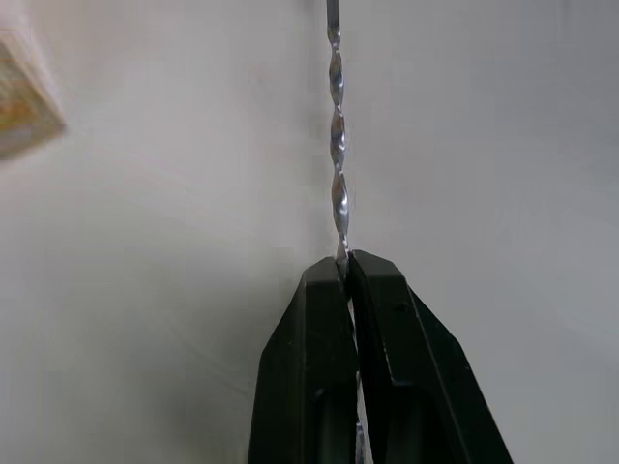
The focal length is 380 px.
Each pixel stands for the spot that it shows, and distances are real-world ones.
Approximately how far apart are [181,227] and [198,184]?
1.6cm

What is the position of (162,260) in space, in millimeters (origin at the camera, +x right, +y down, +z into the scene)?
(-42, 9, 111)

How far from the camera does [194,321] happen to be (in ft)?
0.338

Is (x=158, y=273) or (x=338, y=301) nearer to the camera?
(x=338, y=301)

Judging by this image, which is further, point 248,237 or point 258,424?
point 248,237

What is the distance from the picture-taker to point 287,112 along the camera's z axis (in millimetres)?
131

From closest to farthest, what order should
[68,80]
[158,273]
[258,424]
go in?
[258,424] → [158,273] → [68,80]

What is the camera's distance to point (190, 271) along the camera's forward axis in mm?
110

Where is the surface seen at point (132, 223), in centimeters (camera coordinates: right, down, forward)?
(-5.3, -0.2, 11.6)

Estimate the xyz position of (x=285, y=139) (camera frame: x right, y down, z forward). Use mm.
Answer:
(-7, -30, 128)

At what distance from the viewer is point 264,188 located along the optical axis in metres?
0.121

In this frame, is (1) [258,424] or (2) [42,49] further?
(2) [42,49]

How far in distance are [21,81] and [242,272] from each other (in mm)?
93

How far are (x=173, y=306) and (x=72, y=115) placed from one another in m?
0.082

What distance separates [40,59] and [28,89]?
32mm

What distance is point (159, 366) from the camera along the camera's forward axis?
0.095 meters

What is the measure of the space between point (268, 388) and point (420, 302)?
0.032 m

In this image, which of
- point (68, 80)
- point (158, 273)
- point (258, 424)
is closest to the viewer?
point (258, 424)

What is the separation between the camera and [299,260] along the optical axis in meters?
0.112

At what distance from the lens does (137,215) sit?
11.7 cm

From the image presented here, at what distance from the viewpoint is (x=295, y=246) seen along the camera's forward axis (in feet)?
0.373

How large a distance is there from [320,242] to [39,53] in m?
0.132

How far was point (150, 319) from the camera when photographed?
103 mm
